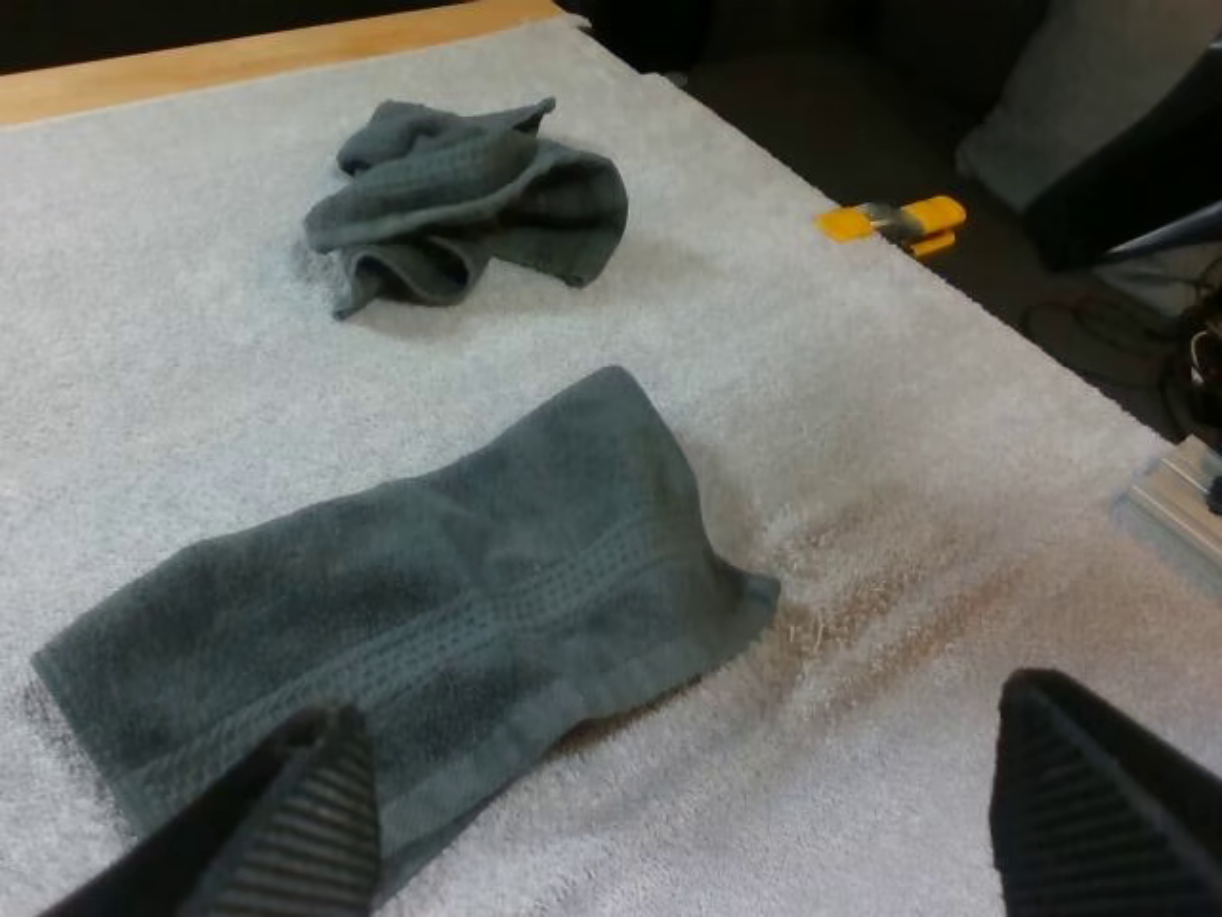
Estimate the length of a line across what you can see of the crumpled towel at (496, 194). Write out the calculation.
Actual size ~ 17.1 cm
Endpoints: (305, 215), (620, 181)
Apparent size = sqrt((620 - 305)**2 + (215 - 181)**2) = 317 px
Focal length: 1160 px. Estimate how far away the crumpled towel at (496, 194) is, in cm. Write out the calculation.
Distance = focal length * actual size / apparent size = 1160 * 17.1 / 317 = 62.6 cm
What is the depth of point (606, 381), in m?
0.545
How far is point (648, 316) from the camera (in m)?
0.629
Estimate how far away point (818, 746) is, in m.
0.463
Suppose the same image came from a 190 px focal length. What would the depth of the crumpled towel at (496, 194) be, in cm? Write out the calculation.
Distance = focal length * actual size / apparent size = 190 * 17.1 / 317 = 10.2 cm
